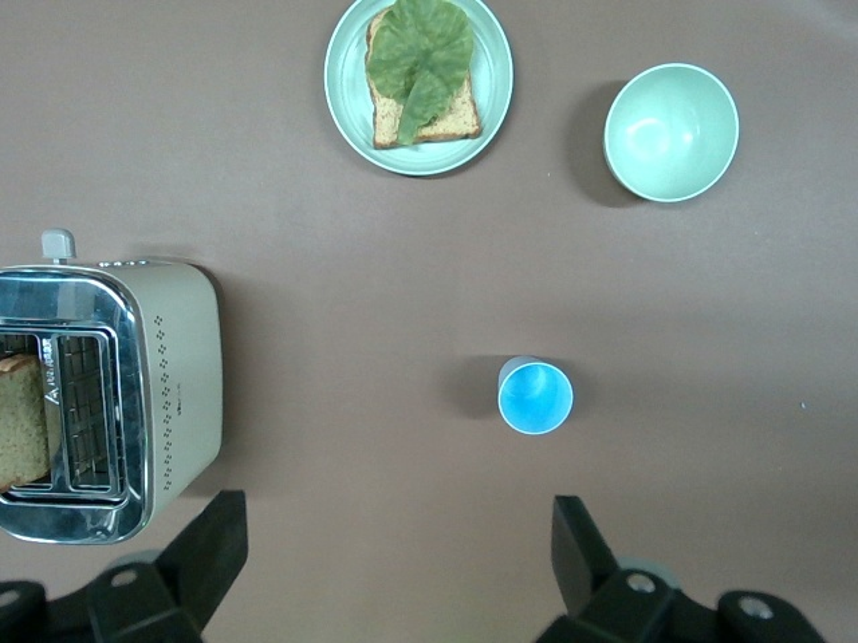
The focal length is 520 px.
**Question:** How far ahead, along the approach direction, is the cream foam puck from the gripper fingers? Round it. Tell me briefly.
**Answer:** I can't tell, because I don't see any cream foam puck.

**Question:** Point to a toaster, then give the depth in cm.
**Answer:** <101, 389>, 46 cm

